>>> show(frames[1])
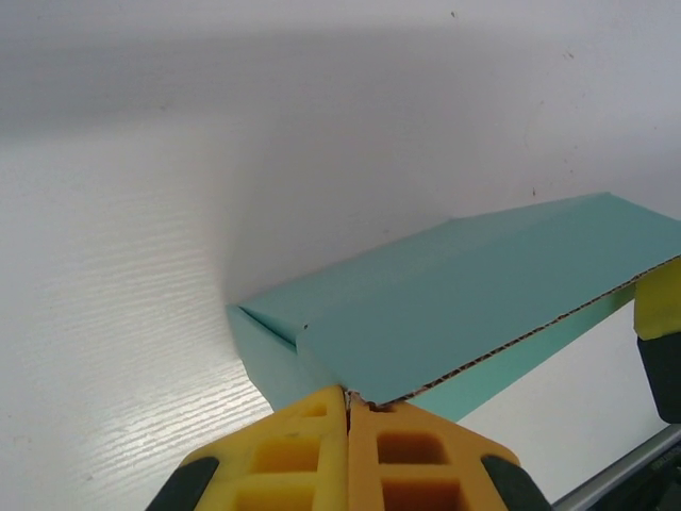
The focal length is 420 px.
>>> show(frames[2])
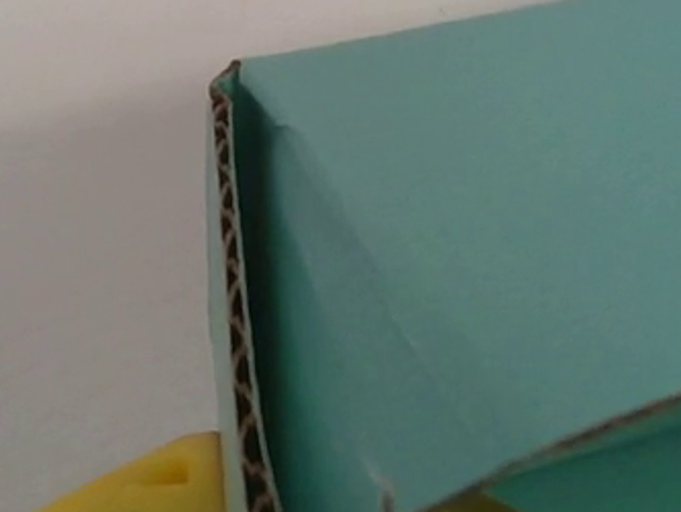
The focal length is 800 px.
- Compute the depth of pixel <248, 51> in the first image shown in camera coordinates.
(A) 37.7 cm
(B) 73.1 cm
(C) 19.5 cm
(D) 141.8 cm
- (C) 19.5 cm
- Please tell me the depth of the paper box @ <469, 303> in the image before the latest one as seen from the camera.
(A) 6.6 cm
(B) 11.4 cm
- (B) 11.4 cm
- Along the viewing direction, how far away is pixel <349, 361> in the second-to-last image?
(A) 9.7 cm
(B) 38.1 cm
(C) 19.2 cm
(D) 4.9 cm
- (A) 9.7 cm
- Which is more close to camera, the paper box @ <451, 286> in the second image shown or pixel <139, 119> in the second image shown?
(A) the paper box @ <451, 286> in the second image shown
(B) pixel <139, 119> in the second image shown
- (A) the paper box @ <451, 286> in the second image shown
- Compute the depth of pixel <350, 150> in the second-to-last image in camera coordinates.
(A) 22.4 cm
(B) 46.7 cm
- (A) 22.4 cm
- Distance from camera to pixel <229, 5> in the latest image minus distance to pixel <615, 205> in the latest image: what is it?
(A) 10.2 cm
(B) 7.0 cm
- (A) 10.2 cm
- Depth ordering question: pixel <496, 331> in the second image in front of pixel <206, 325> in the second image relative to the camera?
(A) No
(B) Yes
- (B) Yes
